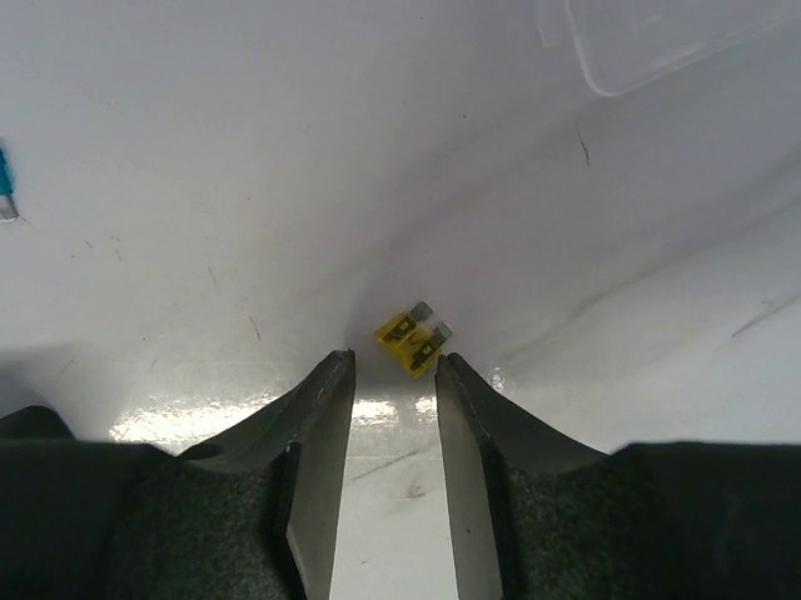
Query: How far ahead, along the approach direction, is the blue fuse at 9,213 from the gripper fingers? Tell me briefly.
Result: 0.8 inches along the approach axis.
Query: I want to know the distance between the gripper fingertips and the tiny yellow fuse at 404,334. Tell me briefly.
Result: Looks like 0.4 inches.
Query: distance left right from fingers to the blue fuse at 9,213? Tell me briefly.
Result: Probably 4.0 inches to the left.
